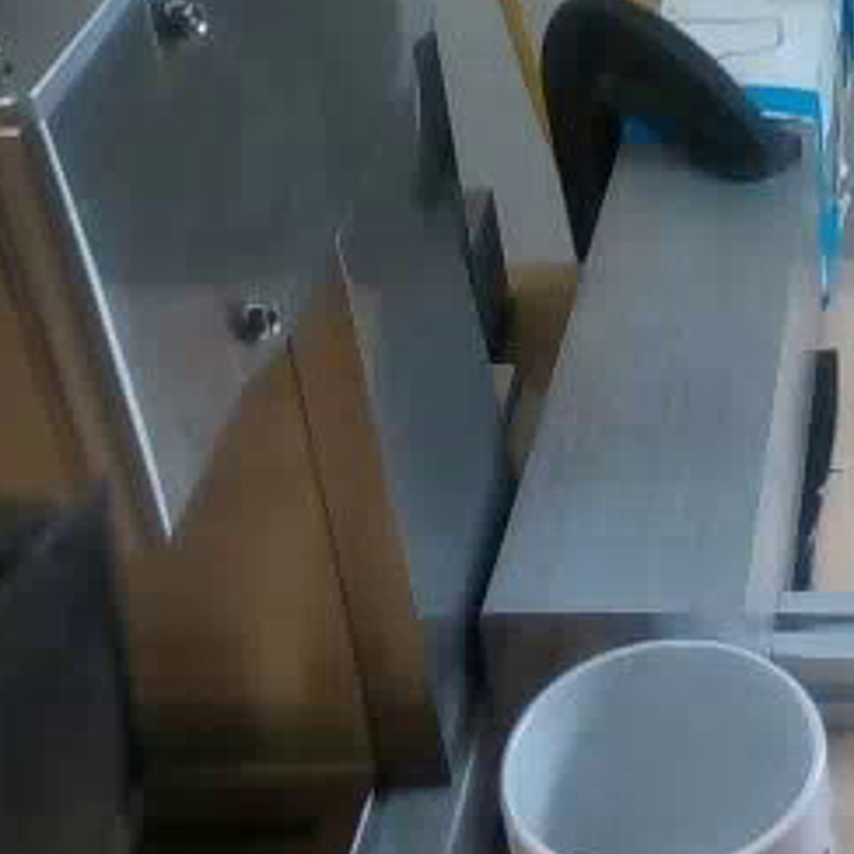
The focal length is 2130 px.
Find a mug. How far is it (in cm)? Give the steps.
Position in the image: (663, 789)
Edge pixels: (502, 782), (831, 782)
Size in the image = 831 - 502 = 329 px
Actual size ≈ 8.1 cm
Distance from the camera = focal length * actual size / size in the image = 2130 * 8.1 / 329 = 52.4 cm
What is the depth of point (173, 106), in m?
0.422
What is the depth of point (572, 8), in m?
0.860
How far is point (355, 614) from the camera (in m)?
0.567
